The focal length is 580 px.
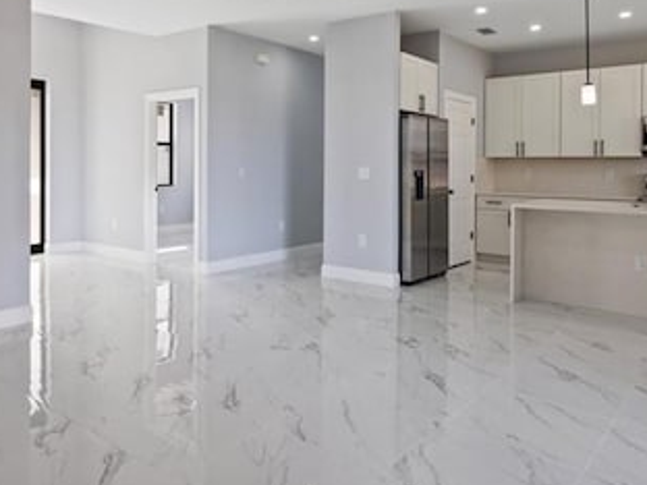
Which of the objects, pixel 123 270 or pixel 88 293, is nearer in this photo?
pixel 88 293

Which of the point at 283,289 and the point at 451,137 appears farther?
the point at 451,137

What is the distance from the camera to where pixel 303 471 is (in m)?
2.46

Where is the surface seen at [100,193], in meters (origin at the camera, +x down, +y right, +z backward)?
(-0.67, -3.07, -7.64)

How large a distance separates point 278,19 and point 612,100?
12.9 ft

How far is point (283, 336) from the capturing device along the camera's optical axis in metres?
4.28

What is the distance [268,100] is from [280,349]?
4.09m

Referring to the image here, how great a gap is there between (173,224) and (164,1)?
235 inches

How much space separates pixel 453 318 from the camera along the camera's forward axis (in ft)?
16.3

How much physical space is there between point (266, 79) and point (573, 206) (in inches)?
151

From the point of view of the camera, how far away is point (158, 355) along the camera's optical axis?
380cm

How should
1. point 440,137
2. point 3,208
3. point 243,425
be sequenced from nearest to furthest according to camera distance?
point 243,425
point 3,208
point 440,137

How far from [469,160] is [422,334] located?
12.0 ft

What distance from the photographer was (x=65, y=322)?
4474mm

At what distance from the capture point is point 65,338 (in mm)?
4054

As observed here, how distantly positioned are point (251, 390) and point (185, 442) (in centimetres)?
67

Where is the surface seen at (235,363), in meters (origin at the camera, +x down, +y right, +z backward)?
(0.74, -0.57, -3.69)

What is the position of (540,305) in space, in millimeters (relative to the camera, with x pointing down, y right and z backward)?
(516, 1844, -5449)

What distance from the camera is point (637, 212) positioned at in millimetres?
4852

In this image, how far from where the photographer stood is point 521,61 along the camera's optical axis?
25.7ft

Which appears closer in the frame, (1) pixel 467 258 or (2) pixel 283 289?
(2) pixel 283 289

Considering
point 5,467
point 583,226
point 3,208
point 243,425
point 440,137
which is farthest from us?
point 440,137

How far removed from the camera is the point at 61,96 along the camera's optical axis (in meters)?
7.46
